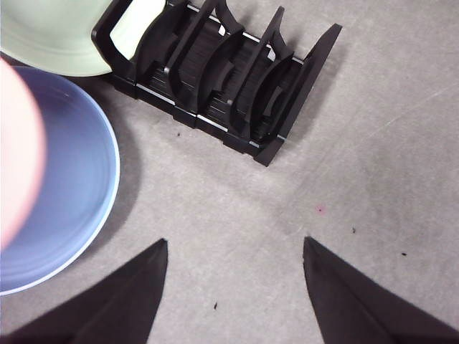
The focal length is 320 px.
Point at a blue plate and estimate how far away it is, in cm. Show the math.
Position in the image: (72, 208)
Endpoints: (55, 274), (70, 81)
Apparent size = √((70 - 55)² + (274 - 81)²) = 194 px
Physical size ≈ 16.3 cm
Distance from the camera = focal length · physical size / apparent size = 320 · 16.3 / 194 = 26.9 cm
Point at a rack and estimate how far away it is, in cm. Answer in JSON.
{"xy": [233, 64], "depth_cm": 33.0}
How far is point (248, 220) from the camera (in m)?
0.309
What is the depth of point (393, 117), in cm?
34.7
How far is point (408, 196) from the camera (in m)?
0.328
